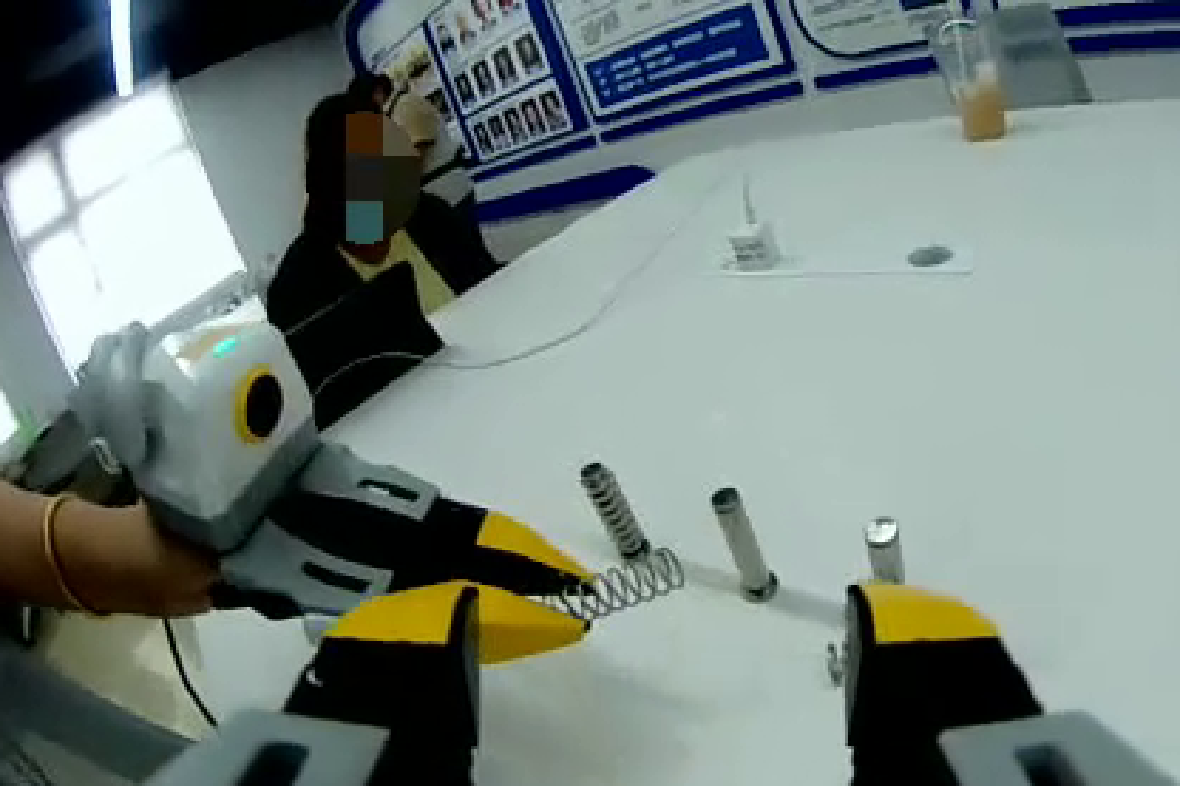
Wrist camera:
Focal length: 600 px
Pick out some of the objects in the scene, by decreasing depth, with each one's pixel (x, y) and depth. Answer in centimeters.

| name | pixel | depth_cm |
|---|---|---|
| white power adapter | [753, 245] | 55.6 |
| metal cylinder | [599, 483] | 26.5 |
| metal cylinder | [758, 580] | 23.2 |
| metal cylinder | [883, 549] | 17.5 |

